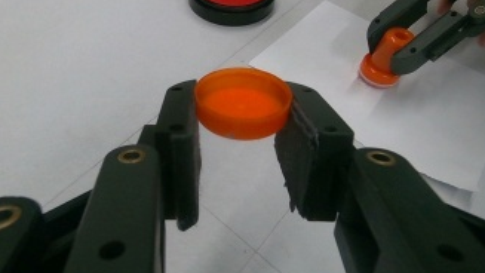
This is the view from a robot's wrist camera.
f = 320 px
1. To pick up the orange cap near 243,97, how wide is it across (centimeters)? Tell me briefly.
3.0 centimetres or so.
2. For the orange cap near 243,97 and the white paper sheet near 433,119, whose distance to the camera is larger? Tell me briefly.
The white paper sheet is farther.
